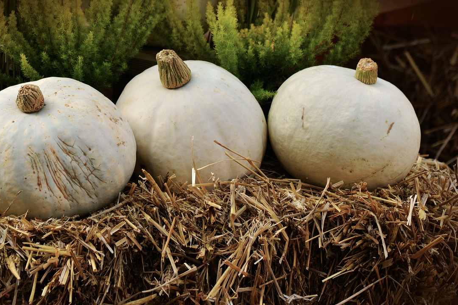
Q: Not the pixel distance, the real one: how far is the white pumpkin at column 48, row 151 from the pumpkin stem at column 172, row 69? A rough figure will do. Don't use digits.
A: Twenty-four centimetres.
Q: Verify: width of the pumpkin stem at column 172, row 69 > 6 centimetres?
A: No.
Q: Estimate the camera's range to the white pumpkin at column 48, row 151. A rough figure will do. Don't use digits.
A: Eighty-seven centimetres.
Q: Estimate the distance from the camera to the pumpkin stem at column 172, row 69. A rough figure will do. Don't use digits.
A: Ninety-eight centimetres.
